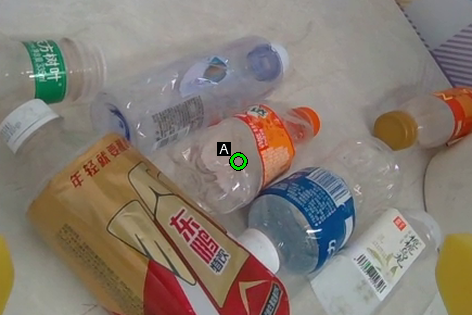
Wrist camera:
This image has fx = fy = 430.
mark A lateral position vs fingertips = Right by 0.01m
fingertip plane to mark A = 0.16m
